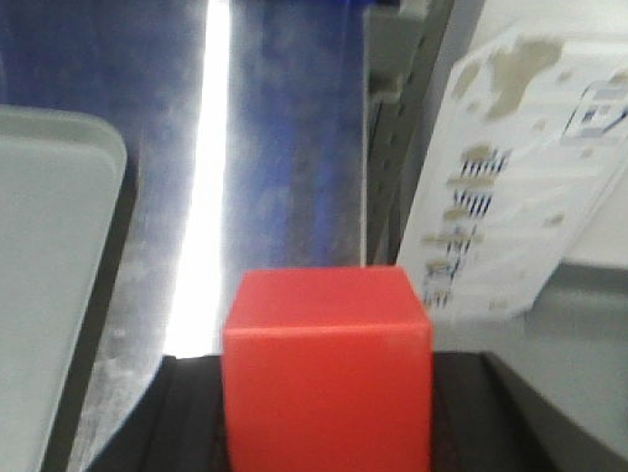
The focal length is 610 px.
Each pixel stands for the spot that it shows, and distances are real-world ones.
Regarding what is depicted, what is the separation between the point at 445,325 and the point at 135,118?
37.43 inches

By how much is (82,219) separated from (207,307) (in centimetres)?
8.4

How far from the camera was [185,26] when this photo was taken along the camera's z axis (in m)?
0.429

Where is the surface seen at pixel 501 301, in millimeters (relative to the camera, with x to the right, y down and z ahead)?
(359, 126, 1172)

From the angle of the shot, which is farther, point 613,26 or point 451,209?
point 451,209

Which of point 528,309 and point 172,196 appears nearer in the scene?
point 172,196

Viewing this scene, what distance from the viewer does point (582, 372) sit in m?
1.178

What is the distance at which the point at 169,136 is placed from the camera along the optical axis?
371 mm

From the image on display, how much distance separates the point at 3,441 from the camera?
26.5 centimetres

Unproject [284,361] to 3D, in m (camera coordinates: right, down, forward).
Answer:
(-0.005, 0.020, 0.096)

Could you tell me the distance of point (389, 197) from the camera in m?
0.867

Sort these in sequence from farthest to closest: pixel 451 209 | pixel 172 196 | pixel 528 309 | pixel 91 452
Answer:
1. pixel 528 309
2. pixel 451 209
3. pixel 172 196
4. pixel 91 452

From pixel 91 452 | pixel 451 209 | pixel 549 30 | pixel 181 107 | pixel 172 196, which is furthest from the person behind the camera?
pixel 451 209

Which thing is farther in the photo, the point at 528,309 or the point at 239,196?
the point at 528,309

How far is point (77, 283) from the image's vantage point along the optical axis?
1.008 ft

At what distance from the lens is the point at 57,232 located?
32.2 centimetres

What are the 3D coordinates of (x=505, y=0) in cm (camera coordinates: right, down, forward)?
(22.1, -27.1, 70.2)

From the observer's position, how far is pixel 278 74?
40.9cm

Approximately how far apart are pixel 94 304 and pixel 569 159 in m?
0.762

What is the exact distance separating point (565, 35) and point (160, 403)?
2.459ft

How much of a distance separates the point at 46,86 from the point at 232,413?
0.347 metres

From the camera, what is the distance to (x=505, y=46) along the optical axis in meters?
0.725

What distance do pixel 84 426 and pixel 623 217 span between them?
99.4 cm
